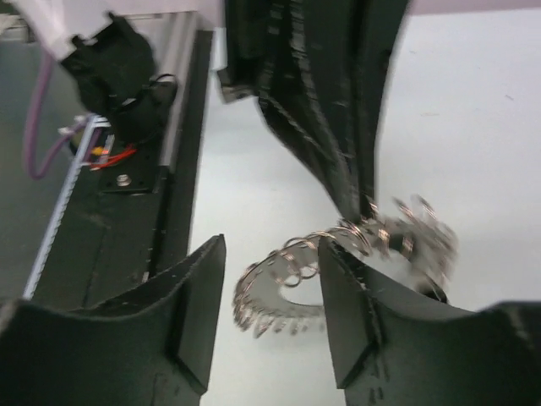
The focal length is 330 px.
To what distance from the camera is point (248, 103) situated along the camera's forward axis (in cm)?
48.0

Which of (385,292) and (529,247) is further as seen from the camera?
(529,247)

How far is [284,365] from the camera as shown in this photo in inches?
11.78

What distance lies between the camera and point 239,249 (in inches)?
14.26

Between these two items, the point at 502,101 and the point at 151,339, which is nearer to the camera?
the point at 151,339

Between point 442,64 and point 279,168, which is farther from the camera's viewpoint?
point 442,64

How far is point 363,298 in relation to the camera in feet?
0.261

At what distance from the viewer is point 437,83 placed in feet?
1.578

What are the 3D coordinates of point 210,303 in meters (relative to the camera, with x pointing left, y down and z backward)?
(0.022, 0.034, -0.113)

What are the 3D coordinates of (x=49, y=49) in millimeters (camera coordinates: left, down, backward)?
(218, -151, -318)

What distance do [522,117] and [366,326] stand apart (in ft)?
1.656

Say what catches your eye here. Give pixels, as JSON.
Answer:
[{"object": "keyring", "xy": [254, 299]}]

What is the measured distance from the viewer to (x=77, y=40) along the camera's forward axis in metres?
0.310

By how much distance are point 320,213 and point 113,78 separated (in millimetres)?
262

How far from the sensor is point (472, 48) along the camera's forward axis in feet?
1.699

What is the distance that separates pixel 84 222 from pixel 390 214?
1.164 ft

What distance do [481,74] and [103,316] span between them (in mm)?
586

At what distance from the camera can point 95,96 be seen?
346 mm
